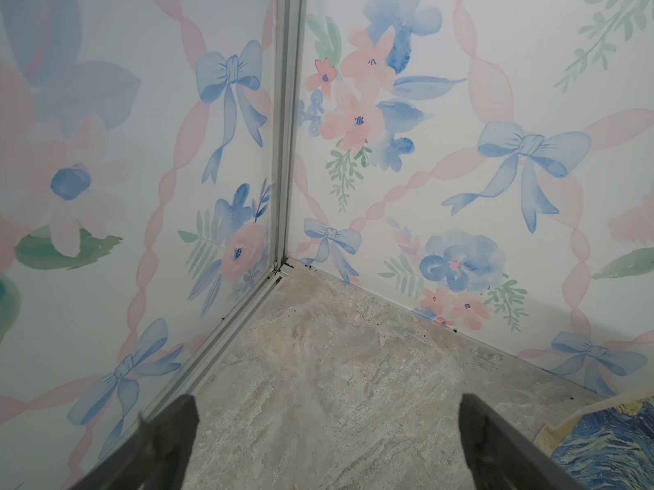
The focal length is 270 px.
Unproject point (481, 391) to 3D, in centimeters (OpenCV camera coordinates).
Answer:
(28.8, 25.7, 50.5)

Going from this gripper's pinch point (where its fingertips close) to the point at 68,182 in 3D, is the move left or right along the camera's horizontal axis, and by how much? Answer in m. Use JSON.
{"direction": "left", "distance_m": 0.224}

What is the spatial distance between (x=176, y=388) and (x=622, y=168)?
75.2cm

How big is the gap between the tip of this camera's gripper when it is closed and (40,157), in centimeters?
27.9

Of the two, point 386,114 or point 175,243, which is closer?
point 175,243

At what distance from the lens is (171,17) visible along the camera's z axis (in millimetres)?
277

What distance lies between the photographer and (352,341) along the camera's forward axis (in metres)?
0.544

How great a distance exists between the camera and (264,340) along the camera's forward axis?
515mm

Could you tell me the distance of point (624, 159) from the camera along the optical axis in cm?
38.3

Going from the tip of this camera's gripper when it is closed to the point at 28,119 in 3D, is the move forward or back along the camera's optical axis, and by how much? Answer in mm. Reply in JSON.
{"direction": "forward", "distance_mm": 108}

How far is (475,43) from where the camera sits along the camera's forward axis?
38.3 cm

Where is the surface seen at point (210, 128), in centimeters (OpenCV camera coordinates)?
(-15.8, -14.8, 37.5)

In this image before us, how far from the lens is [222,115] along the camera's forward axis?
0.389 m

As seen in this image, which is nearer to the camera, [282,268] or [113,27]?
[113,27]

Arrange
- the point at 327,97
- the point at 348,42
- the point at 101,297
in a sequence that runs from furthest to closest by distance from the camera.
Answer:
1. the point at 327,97
2. the point at 348,42
3. the point at 101,297

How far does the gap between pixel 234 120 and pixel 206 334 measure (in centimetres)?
38.1

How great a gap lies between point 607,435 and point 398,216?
1.366 feet

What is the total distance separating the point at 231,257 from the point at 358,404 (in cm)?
34.1

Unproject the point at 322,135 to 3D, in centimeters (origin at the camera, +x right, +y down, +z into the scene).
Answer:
(-0.9, -19.6, 53.1)

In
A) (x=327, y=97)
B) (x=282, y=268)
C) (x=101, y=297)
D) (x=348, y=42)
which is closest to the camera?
(x=101, y=297)

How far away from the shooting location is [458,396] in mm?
493

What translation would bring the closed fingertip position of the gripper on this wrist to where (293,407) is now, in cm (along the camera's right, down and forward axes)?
(-5.4, 19.4, 34.3)

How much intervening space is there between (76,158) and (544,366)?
83.0 cm

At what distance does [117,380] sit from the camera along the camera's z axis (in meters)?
0.371

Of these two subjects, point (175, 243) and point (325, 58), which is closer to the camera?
point (175, 243)

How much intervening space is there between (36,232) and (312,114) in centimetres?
42.0

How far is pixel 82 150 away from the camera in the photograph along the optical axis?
241 mm
